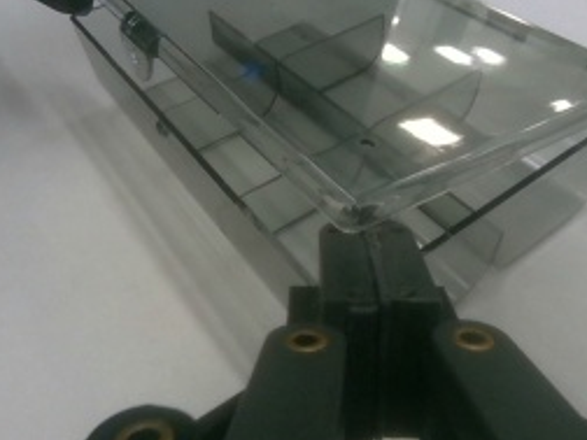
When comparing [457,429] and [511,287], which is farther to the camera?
[511,287]

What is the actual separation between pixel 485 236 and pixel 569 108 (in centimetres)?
7.1

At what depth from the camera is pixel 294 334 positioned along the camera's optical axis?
0.234ft

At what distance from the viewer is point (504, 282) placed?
0.163m

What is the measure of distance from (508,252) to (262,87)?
13.1cm

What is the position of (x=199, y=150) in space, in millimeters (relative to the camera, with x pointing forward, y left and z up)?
(218, 40, 30)

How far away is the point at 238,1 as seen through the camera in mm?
247

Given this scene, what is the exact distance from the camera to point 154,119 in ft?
0.554

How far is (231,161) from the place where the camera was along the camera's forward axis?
21.1 centimetres

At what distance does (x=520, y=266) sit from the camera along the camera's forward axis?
0.167 meters

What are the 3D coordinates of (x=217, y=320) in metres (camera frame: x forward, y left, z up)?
(0.165, 0.024, -0.032)

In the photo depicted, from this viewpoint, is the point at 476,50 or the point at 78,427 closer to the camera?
the point at 78,427

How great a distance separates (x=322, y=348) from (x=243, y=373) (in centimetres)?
9.0

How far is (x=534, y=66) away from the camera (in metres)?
0.179

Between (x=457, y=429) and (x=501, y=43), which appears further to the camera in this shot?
(x=501, y=43)

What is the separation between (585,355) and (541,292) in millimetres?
23

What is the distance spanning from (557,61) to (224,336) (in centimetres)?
14.5

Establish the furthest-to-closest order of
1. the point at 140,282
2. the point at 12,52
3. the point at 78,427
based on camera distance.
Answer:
1. the point at 12,52
2. the point at 140,282
3. the point at 78,427

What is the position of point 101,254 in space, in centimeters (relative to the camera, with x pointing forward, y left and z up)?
(18.7, 6.9, -1.3)

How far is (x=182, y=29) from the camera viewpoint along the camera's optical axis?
0.239 meters

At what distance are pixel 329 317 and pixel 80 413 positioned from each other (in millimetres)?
106

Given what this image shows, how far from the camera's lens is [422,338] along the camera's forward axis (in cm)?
7.5

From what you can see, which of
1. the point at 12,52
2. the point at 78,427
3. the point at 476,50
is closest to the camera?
the point at 78,427
